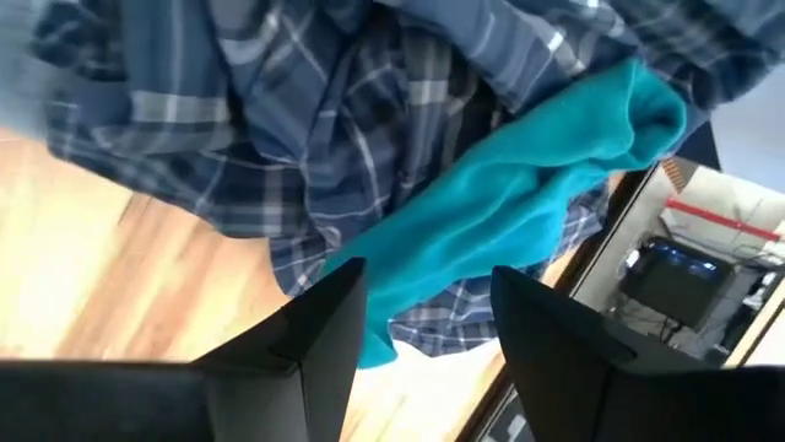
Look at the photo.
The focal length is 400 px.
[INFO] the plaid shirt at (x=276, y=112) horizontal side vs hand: Left
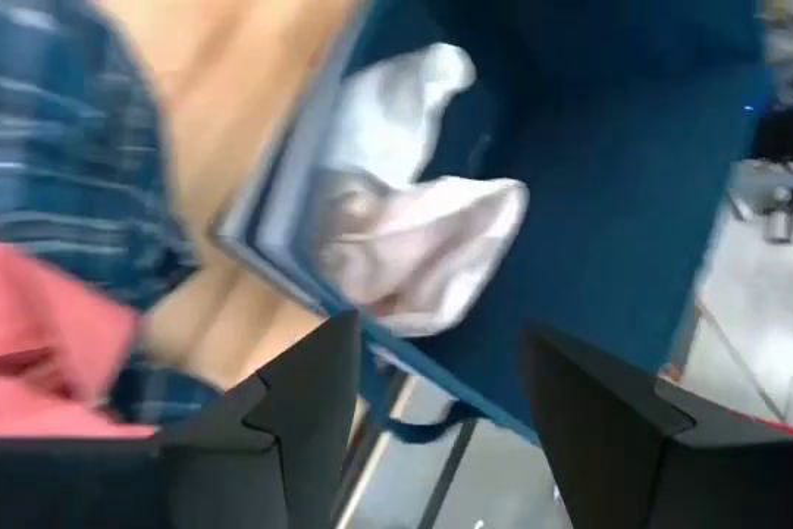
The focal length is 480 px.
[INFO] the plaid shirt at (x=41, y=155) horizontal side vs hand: Left
